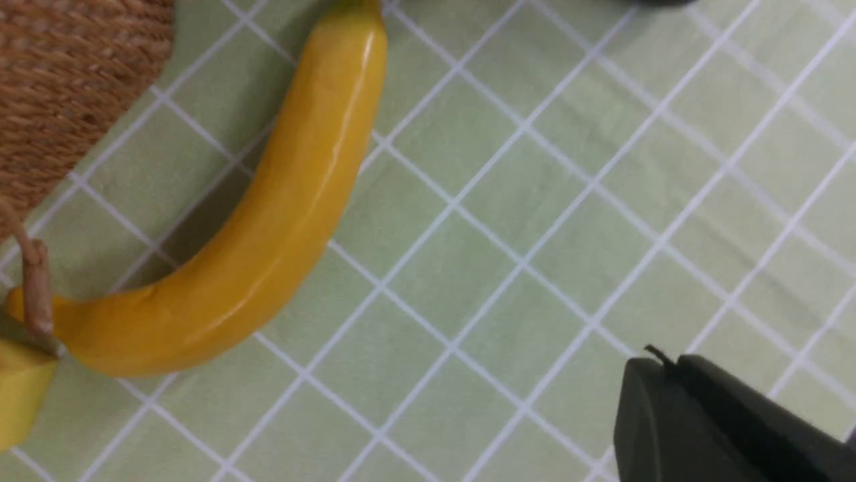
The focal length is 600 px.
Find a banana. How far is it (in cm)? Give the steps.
Location: (287, 201)
Edges: (101, 372), (384, 76)
Size in pixels = √((384 - 101)² + (372 - 76)²) = 410 px
Physical size ≈ 14.4 cm
Distance from the camera = focal length · physical size / size in pixels = 600 · 14.4 / 410 = 21.1 cm
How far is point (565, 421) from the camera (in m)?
0.248
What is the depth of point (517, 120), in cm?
26.2
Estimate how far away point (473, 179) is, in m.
0.256
